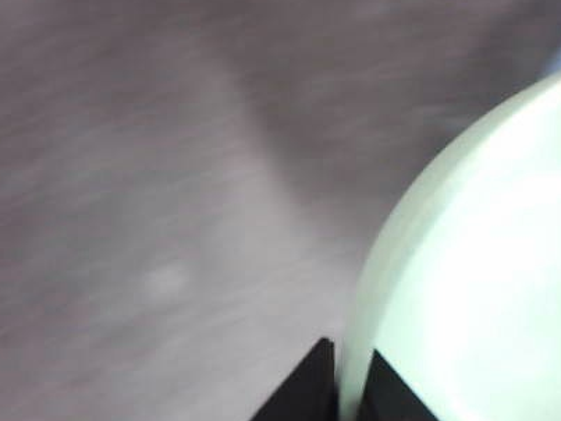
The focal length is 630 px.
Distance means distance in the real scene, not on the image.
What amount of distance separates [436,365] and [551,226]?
4.3cm

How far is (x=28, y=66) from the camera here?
234mm

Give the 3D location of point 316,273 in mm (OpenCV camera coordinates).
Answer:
(14, 25, 246)

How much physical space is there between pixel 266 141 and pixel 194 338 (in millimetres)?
79

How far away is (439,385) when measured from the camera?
0.473 ft

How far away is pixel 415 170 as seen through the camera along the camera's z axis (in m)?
0.247

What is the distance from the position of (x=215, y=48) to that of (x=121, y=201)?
0.217 ft

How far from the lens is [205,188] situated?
241mm

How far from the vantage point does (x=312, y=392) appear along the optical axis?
0.098 meters

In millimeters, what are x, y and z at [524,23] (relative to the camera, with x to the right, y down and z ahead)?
(99, -76, 248)

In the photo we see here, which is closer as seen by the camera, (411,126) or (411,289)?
(411,289)

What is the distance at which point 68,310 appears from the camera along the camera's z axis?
0.239 m

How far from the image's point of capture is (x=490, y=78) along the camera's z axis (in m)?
0.248

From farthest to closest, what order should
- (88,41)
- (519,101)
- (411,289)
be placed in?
(88,41), (411,289), (519,101)

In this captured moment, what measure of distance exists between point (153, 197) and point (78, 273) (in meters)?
0.038

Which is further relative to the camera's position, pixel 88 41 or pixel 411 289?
pixel 88 41

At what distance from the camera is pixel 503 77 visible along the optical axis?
9.77 inches

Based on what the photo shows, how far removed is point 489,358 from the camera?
0.485 feet

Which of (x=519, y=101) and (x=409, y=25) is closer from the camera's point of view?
(x=519, y=101)

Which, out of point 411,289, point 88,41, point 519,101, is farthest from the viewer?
point 88,41

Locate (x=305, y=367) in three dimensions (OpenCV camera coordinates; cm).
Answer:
(0.4, 2.7, 10.8)

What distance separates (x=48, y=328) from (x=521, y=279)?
170 mm

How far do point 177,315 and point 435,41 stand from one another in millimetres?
146
